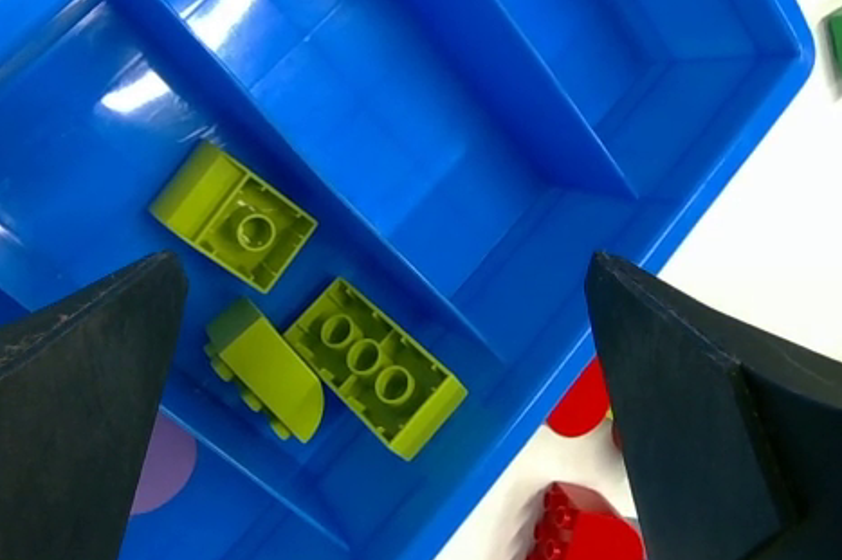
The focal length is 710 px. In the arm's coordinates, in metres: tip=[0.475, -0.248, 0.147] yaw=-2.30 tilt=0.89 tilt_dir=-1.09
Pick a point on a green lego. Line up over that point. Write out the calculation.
Green lego: at (217, 206)
Where the gripper would land: (270, 219)
Gap right in the picture: about -0.019 m
Gap up in the picture: about 0.006 m
Picture right, in the arm's axes = (cos(yaw), sin(yaw)) = (cos(-2.30), sin(-2.30)) = (-0.666, -0.746)
Picture up, in the arm's axes = (-sin(yaw), cos(yaw)) = (0.746, -0.666)
Move = gap right * picture right + gap up * picture up = -0.019 * (-0.666, -0.746) + 0.006 * (0.746, -0.666) = (0.017, 0.010) m
Goal = tip + move = (0.475, -0.248) + (0.017, 0.010) = (0.492, -0.238) m
Distance to move = sqrt(0.017^2 + 0.010^2) = 0.01972 m
Lined up before the move (within 0.02 m)? 0.01972 < 0.02, so yes
